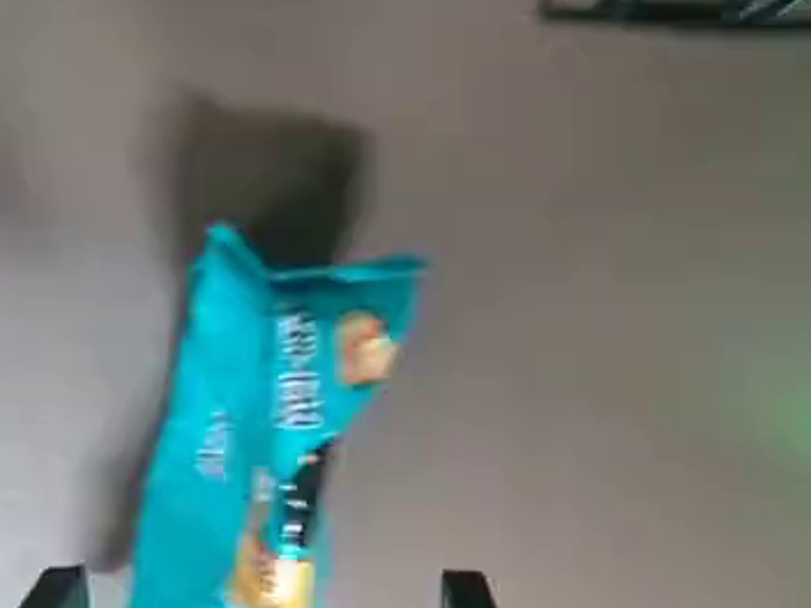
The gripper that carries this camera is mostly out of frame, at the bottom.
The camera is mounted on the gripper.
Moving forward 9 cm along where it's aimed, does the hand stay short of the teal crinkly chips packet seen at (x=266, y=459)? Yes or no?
no
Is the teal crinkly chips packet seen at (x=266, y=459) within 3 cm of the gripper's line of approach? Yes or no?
yes
